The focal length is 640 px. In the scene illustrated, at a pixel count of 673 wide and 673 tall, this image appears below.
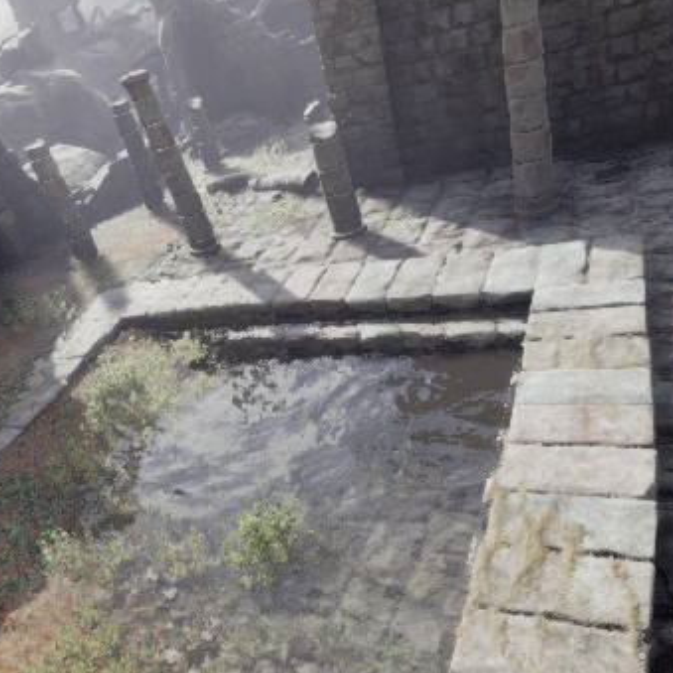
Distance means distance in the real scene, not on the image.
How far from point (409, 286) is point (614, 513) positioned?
517 centimetres

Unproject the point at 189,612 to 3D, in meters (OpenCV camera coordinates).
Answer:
(-1.55, 2.91, 6.26)

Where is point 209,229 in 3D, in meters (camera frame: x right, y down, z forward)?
(-2.95, -2.39, 14.42)

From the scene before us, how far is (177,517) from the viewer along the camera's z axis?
7.67 meters

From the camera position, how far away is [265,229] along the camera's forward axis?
14704 millimetres

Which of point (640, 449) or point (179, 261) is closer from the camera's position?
point (640, 449)

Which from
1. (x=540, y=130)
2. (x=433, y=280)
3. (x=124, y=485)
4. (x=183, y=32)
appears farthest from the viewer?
(x=183, y=32)

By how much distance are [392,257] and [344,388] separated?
3567mm

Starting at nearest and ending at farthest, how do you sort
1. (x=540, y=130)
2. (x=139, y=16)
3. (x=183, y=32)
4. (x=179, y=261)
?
(x=540, y=130), (x=179, y=261), (x=183, y=32), (x=139, y=16)

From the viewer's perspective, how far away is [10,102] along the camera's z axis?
86.4 ft

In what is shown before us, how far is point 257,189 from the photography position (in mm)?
17755

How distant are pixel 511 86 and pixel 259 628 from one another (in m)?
9.02

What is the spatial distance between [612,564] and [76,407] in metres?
8.09

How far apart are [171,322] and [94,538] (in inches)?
202

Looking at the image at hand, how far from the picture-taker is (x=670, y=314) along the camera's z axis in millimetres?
8588

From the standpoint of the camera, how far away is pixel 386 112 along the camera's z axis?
14.4 meters

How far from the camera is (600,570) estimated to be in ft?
17.3

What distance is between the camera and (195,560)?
696 centimetres

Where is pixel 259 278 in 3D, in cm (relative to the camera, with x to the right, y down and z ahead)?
(-150, -103, 1184)

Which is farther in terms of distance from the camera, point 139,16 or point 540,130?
point 139,16

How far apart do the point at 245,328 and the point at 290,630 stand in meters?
6.29

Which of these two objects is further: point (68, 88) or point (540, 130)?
point (68, 88)

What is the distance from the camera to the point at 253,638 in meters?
5.90
